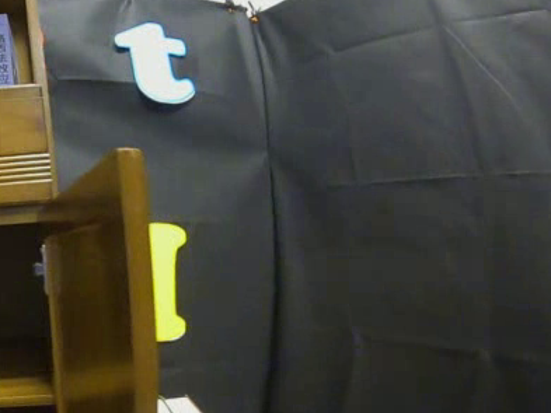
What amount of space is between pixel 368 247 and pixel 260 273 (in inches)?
12.15

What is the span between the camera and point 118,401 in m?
0.195

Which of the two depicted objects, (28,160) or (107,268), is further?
(28,160)

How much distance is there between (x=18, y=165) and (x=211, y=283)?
73.9 centimetres

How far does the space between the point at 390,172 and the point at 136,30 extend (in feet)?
2.440

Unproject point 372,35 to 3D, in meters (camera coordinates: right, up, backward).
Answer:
(0.293, 0.465, -1.042)

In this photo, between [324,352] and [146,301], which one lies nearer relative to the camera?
[146,301]

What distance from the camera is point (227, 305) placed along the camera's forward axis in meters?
1.097

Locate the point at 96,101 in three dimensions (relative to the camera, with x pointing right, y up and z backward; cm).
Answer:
(-40.6, 29.8, -100.4)

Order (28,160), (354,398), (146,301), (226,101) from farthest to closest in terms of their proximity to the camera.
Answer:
(226,101), (354,398), (28,160), (146,301)

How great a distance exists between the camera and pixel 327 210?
1110 mm

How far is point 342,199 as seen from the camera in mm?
1086

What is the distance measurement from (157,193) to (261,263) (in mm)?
338

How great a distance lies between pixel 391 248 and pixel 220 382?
0.564 meters

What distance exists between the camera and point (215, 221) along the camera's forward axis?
43.78 inches

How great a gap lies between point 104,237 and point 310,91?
104.4 centimetres

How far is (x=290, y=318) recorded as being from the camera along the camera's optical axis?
1.139 meters

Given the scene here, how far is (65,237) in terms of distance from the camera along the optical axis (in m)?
0.300

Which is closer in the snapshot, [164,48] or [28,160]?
[28,160]

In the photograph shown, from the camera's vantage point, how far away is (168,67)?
112.4 cm

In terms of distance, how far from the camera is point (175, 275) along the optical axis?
3.378 feet

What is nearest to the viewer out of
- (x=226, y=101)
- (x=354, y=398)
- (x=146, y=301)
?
(x=146, y=301)

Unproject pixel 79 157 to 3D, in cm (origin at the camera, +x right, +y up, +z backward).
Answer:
(-43.7, 13.5, -95.2)
